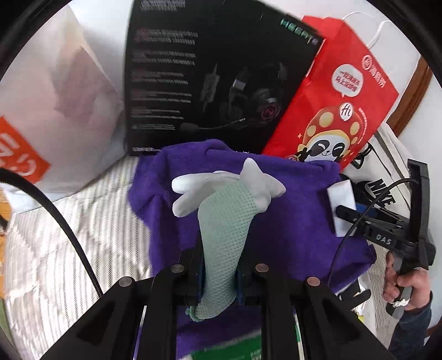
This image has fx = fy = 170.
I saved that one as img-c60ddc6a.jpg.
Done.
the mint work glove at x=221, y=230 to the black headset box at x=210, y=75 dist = 15.7 centimetres.
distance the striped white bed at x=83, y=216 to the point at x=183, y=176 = 14.5 centimetres.
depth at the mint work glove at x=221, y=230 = 8.8 centimetres.
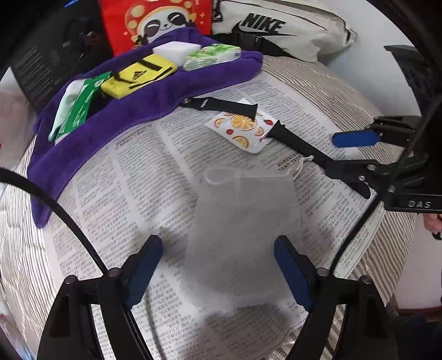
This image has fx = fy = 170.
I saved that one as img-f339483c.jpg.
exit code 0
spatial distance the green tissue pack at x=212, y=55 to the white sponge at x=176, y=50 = 8.8 centimetres.
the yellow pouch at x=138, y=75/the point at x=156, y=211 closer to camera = The point at x=156, y=211.
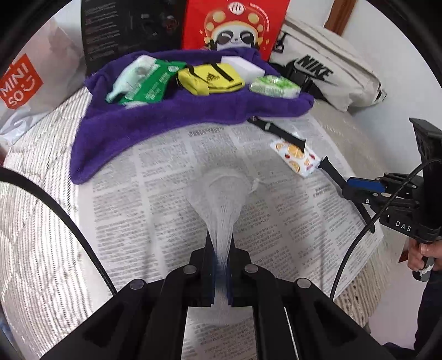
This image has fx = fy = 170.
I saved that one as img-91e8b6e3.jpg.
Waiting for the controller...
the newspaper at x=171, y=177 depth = 16.1 centimetres.
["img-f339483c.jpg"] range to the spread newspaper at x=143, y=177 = 14.1 centimetres.
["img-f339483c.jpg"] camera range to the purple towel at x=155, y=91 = 14.7 centimetres.
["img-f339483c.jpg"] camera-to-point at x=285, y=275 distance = 8.8 centimetres.
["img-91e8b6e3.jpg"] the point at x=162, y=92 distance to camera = 18.2 centimetres.
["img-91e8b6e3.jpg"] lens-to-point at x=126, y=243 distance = 12.5 centimetres.
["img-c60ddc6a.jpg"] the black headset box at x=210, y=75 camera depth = 15.0 centimetres.
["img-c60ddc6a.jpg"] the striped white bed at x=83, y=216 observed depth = 15.8 centimetres.
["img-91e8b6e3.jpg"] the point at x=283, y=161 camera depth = 19.7 centimetres.
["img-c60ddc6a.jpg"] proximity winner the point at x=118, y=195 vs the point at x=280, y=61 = The point at x=280, y=61.
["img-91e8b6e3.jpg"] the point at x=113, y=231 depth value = 12.7 centimetres.
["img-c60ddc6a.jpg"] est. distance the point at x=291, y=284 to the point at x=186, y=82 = 19.5 centimetres.
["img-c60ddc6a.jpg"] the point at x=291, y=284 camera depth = 6.8 centimetres.
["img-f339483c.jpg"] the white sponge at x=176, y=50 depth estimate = 19.7 centimetres.
